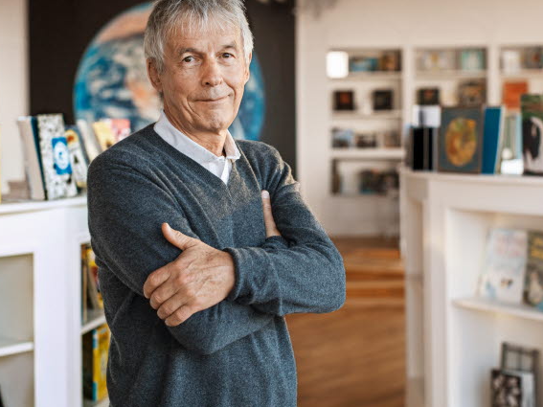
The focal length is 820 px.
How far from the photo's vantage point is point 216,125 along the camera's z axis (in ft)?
5.15

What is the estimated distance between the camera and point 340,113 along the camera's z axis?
9.84 meters

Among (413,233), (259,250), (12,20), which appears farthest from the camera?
(12,20)

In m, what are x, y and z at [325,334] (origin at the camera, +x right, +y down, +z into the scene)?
(0.40, 0.98, 6.10)

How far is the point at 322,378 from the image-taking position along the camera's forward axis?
16.4 ft

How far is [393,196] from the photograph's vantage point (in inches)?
377

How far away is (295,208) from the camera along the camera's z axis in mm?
1698

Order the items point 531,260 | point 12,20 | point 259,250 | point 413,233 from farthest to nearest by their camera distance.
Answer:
point 12,20
point 413,233
point 531,260
point 259,250

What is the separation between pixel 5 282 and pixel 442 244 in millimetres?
1762

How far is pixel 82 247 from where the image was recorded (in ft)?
9.52

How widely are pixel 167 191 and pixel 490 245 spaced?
2255 mm

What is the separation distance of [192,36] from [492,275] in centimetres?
228

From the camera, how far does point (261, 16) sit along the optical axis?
30.3ft

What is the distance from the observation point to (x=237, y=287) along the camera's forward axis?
1438 mm

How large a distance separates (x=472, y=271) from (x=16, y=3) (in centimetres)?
654

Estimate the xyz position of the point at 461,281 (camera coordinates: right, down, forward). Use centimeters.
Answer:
(81, 33, 349)

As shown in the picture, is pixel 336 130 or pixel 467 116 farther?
pixel 336 130

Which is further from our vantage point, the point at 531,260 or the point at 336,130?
the point at 336,130

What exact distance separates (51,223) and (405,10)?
772 centimetres

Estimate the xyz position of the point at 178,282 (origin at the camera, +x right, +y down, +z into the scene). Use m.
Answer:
(-0.16, 0.14, 1.41)

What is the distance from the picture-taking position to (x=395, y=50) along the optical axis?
985 centimetres

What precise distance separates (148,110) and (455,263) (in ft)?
19.9

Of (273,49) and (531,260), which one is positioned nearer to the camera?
(531,260)
